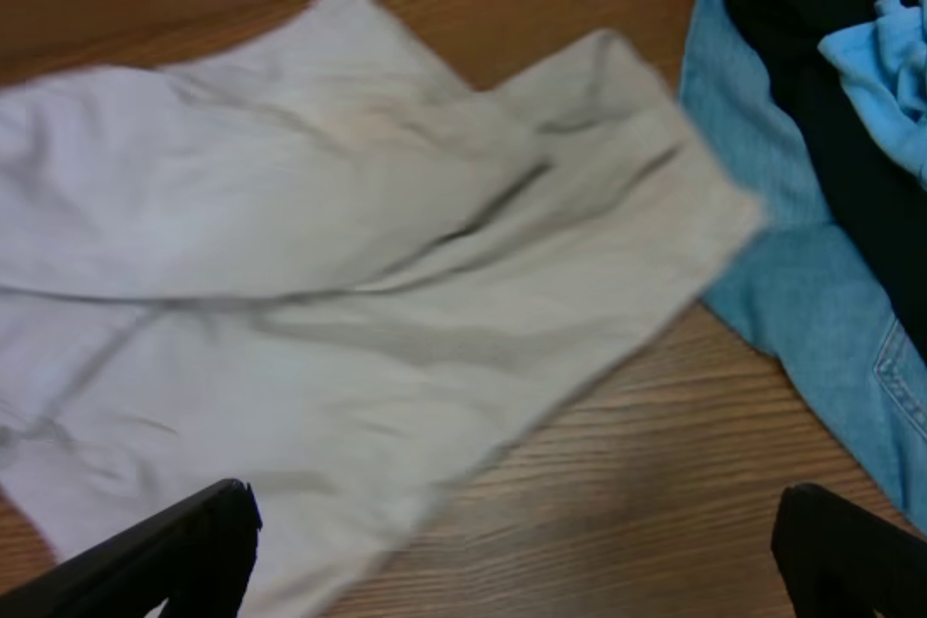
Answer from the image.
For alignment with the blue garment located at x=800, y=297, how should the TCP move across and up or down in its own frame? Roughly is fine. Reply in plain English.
To line the gripper up with the blue garment located at x=800, y=297 in its own frame, it should move 18 centimetres right and 7 centimetres down.

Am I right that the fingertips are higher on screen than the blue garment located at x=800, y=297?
No.

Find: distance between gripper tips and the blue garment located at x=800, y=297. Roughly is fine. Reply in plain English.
Measured from the fingertips, the blue garment located at x=800, y=297 is 32 centimetres away.

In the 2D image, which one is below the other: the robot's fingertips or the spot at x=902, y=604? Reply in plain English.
In the 2D image, the spot at x=902, y=604 is below the robot's fingertips.

